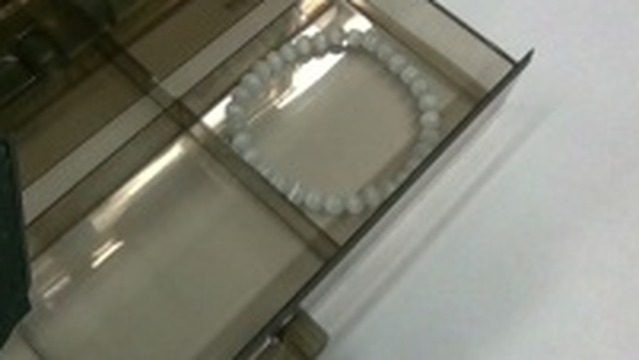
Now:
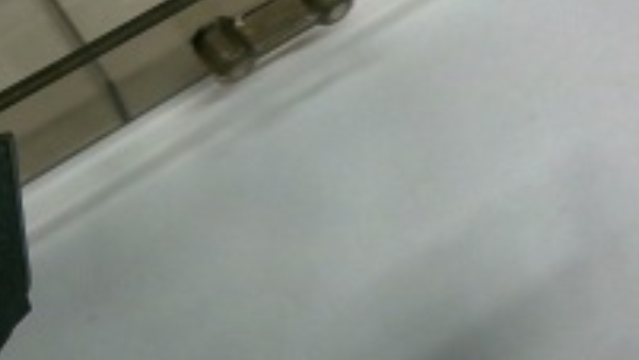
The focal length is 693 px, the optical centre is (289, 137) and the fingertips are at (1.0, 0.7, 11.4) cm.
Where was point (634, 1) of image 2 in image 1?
[550, 264]
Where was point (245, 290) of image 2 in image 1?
out of view
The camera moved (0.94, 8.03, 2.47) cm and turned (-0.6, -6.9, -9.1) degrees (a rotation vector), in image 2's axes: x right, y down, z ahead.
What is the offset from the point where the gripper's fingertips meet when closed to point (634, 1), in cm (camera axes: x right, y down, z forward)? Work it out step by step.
In image 1: (550, 264)
Lens distortion: small
Corrected for the turn = (550, 264) rotated by (0.6, 6.9, 9.1) degrees = (625, 312)
Parallax in y = 312 - 1 = 311 px
Pixels from centre = 312 - 137 = 175 px
Depth = (focal length * move down - pixels from centre * move ahead) / parallax = (693 * 8.03 - 175 * 2.47) / 311 = (5564.79 - 432.25) / 311 = 5132.54 / 311 = 16.5 cm
Right of the camera = (x - centre x) * depth / focal length = (634 - 289) * 16.5 / 693 = 8.2 cm
Down from the camera = (y - centre y) * depth / focal length = (1 - 137) * 16.5 / 693 = -3.2 cm
Offset = (right, down, depth) - fingertips = (8.2, -3.2, 16.5) - (1.0, 0.7, 11.4) = (7.2, -3.9, 5.1) cm
Is that point where the fingertips would close? no
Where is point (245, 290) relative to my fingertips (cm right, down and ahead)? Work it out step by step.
In image 1: out of view, so can't triangulate
Depth: about 13.5 cm
Right of the camera = (x - centre x) * depth / focal length = (245 - 289) * 13.5 / 693 = -0.9 cm
Down from the camera = (y - centre y) * depth / focal length = (290 - 137) * 13.5 / 693 = 3.0 cm
Offset = (right, down, depth) - fingertips = (-0.9, 3.0, 13.5) - (1.0, 0.7, 11.4) = (-1.9, 2.3, 2.1) cm
Is that point where the fingertips would close? no
